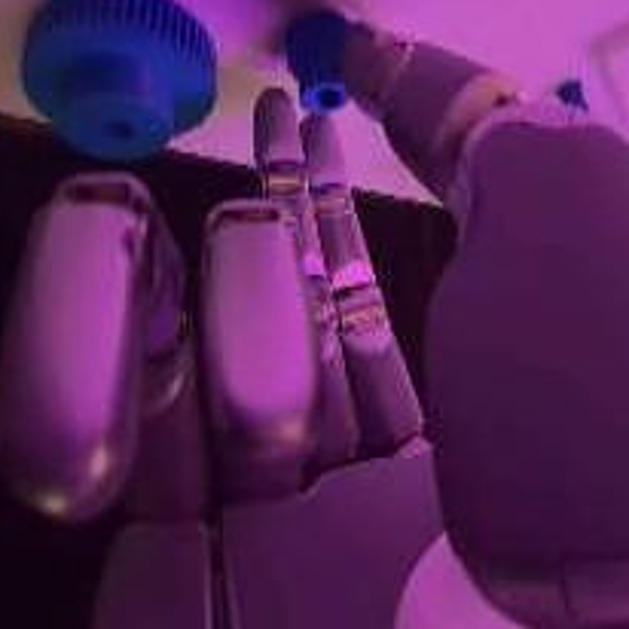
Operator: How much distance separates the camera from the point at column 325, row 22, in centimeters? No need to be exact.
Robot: 10 centimeters.
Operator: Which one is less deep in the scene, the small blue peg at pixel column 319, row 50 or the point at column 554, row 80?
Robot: The small blue peg at pixel column 319, row 50.
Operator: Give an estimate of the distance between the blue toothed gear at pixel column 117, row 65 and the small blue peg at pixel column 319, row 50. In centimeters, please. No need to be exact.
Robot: 6 centimeters.
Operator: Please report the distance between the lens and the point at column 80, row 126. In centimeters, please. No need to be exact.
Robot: 11 centimeters.
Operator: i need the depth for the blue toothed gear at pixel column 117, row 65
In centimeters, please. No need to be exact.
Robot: 10 centimeters.
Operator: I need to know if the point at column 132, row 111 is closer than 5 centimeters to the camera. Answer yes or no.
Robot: No.
